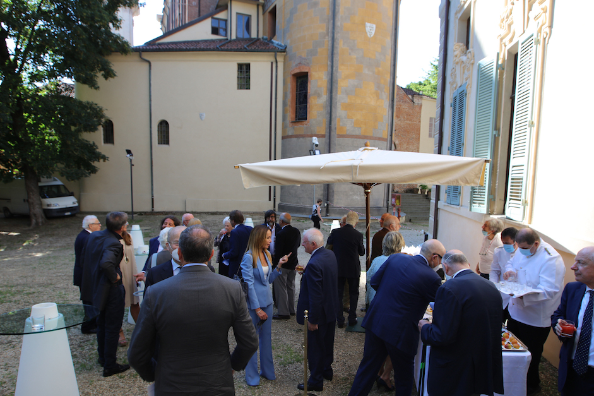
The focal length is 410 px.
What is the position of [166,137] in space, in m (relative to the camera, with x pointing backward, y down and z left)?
(-23.22, -3.30, 7.12)

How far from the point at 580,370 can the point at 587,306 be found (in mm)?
444

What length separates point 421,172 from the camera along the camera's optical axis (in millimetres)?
4549

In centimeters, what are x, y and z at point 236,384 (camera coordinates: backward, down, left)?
(-460, 212, 68)

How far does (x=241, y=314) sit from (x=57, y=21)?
18.2 m

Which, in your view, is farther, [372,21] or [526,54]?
[372,21]

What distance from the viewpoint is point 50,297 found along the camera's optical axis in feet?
26.8

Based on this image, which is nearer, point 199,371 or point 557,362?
point 199,371

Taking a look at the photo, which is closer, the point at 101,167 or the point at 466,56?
the point at 466,56

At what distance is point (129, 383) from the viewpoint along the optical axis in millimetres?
4648

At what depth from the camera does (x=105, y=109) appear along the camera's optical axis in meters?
22.6

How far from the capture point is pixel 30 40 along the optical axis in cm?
1658

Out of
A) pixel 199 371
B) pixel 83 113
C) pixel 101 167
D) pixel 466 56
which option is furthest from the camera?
pixel 101 167

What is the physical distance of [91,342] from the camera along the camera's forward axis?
585cm

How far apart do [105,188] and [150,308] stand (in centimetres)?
2243

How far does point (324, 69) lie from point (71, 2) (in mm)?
11093

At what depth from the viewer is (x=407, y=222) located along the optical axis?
2168 cm

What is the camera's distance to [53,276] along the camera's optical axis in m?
10.0

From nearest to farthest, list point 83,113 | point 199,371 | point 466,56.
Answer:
point 199,371 → point 466,56 → point 83,113

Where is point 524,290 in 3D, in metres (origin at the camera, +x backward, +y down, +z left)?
(-3.79, 0.90, -2.22)

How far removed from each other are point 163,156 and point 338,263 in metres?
18.6

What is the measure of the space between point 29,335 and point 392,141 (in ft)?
70.6

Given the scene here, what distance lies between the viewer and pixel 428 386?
294 centimetres
